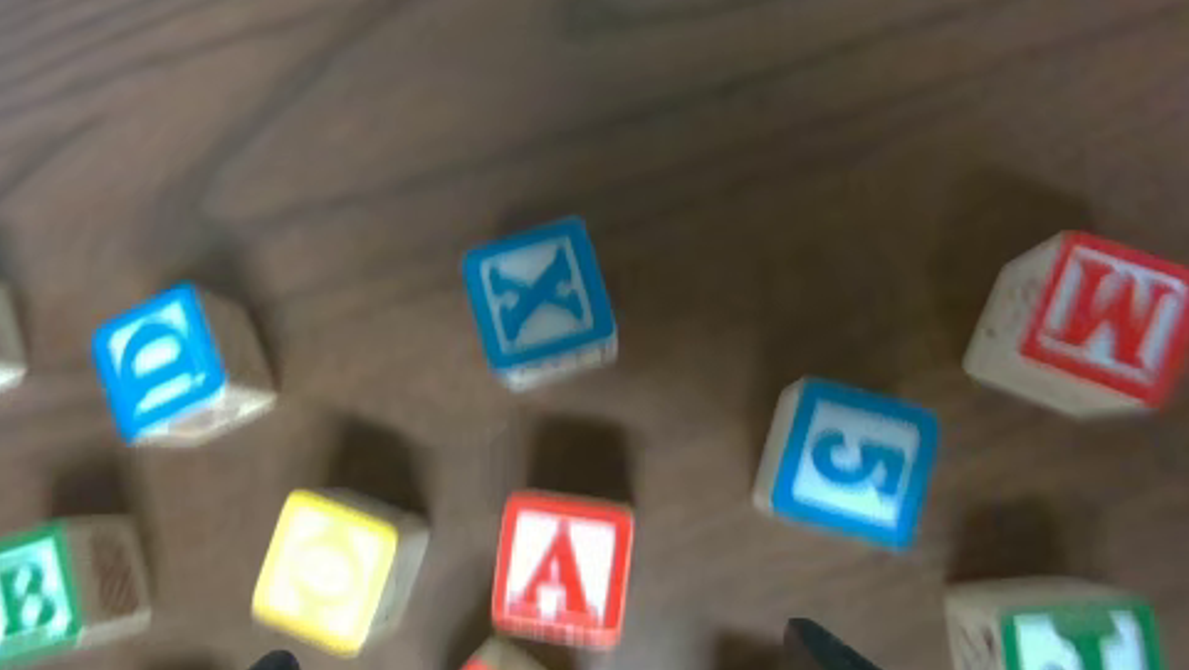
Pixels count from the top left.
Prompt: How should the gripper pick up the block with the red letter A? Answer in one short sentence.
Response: Grip it gently by two opposite sides and lift it straight up.

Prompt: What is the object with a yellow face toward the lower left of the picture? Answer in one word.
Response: Block

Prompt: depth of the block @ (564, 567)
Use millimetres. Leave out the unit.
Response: 181

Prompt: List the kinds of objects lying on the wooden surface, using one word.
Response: Blocks

